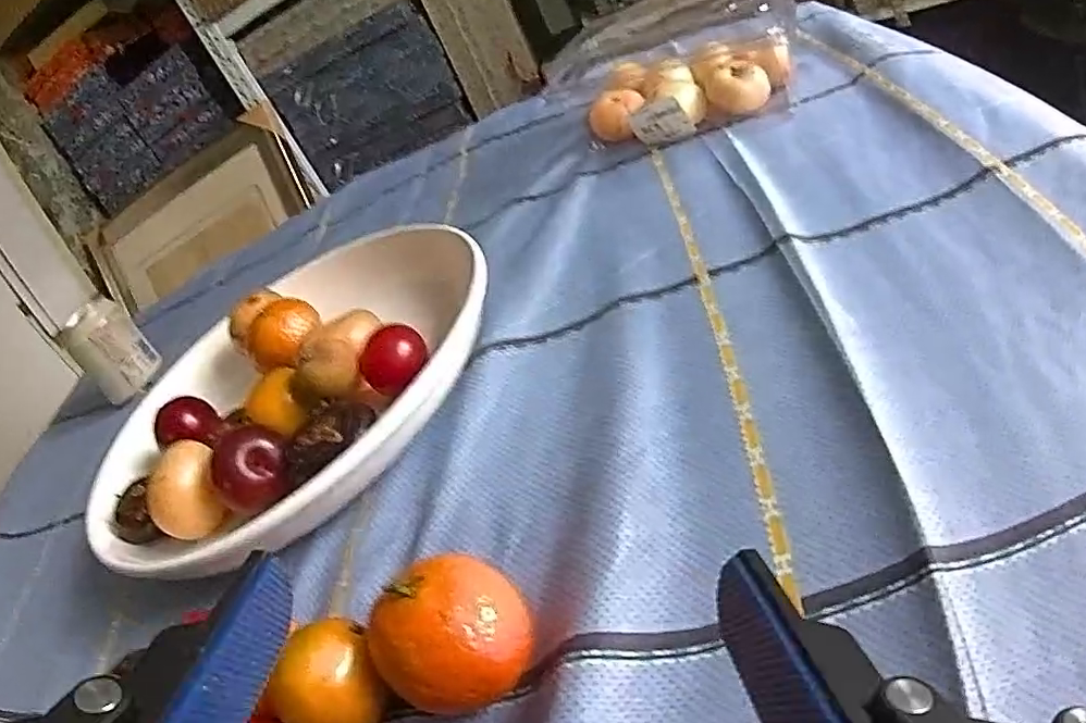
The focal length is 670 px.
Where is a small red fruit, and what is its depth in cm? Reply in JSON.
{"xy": [394, 352], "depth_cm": 28.8}
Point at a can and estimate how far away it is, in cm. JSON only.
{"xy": [98, 337], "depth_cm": 50.0}
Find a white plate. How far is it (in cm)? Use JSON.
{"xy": [424, 278], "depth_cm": 37.4}
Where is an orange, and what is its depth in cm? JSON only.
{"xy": [448, 632], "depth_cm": 16.4}
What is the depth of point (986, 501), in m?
0.144
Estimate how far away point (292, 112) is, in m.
1.347
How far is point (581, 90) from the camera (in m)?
0.442
